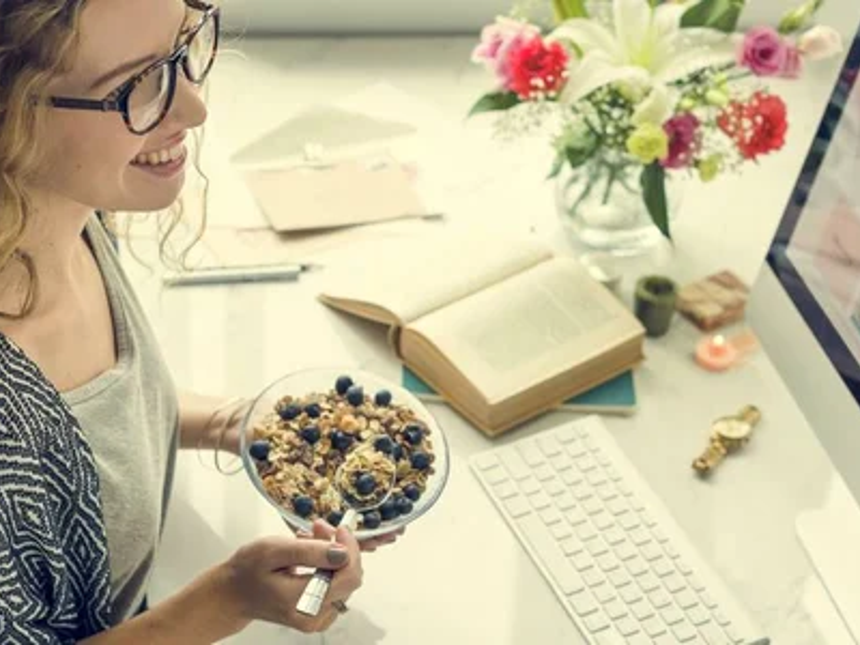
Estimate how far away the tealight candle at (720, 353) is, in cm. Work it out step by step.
Opposite edges: (692, 353), (740, 353)
Physical size ≈ 5.3 cm
Apparent size = 740 - 692 = 48 px
Focal length ≈ 1450 px
Distance = focal length * physical size / apparent size = 1450 * 5.3 / 48 = 160.1 cm
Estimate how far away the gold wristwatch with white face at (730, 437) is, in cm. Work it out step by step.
Opposite edges: (691, 466), (759, 409)
Physical size ≈ 9.1 cm
Apparent size = sqrt((759 - 691)^2 + (466 - 409)^2) = 89 px
Distance = focal length * physical size / apparent size = 1450 * 9.1 / 89 = 148.3 cm
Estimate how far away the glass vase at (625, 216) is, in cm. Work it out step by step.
Opposite edges: (554, 200), (680, 200)
Physical size ≈ 14.9 cm
Apparent size = 680 - 554 = 126 px
Distance = focal length * physical size / apparent size = 1450 * 14.9 / 126 = 171.5 cm
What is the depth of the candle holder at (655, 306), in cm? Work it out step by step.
Opposite edges: (654, 274), (654, 338)
Physical size ≈ 7.0 cm
Apparent size = 338 - 274 = 64 px
Distance = focal length * physical size / apparent size = 1450 * 7.0 / 64 = 158.6 cm
